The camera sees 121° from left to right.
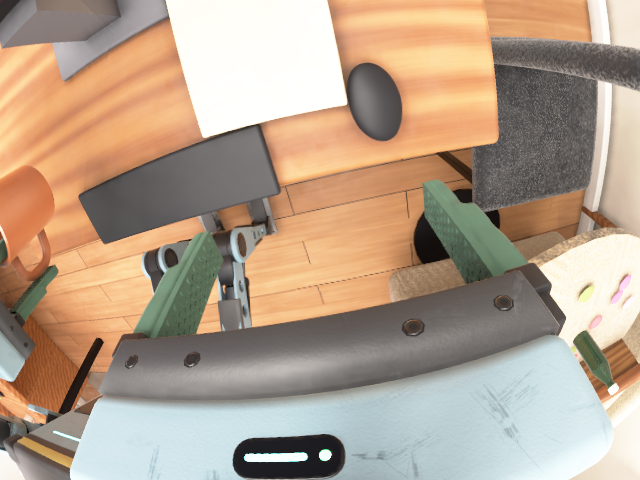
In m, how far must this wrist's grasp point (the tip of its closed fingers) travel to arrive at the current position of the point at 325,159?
0.211

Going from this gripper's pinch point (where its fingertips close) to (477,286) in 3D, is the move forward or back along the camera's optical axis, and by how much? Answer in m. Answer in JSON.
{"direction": "back", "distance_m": 0.091}

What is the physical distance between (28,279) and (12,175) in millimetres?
104

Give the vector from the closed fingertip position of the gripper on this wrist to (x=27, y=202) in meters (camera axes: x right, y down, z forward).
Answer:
(-0.269, -0.026, 0.034)

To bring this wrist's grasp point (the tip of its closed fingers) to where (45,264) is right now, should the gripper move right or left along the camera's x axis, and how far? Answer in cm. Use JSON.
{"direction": "left", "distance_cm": 28.8}

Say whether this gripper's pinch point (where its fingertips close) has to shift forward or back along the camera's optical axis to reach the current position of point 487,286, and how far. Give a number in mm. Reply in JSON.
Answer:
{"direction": "back", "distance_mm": 92}

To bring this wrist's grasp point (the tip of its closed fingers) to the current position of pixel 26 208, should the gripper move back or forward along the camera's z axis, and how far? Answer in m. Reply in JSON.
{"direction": "forward", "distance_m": 0.032}

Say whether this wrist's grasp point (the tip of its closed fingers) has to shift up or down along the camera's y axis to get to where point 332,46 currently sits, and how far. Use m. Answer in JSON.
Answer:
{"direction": "up", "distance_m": 0.180}

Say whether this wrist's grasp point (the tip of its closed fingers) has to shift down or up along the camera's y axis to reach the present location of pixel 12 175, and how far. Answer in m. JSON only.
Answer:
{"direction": "up", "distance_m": 0.053}

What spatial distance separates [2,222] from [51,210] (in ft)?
0.235

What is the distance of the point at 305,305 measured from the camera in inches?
59.32

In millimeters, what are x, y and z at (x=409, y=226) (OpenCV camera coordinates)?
(386, -58, 1270)

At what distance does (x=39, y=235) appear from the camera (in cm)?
22.5

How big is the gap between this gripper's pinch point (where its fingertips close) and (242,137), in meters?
0.212

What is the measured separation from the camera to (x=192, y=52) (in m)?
0.250

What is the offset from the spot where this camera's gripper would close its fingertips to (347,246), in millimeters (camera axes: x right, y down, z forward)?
(122, 37, 1167)

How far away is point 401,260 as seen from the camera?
1.367 meters

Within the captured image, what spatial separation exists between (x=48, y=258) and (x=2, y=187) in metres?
0.097

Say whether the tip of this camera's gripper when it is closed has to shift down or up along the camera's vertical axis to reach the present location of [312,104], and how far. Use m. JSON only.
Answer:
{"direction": "up", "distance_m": 0.129}

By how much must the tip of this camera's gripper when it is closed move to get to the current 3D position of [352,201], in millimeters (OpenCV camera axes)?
(132, -145, 1051)
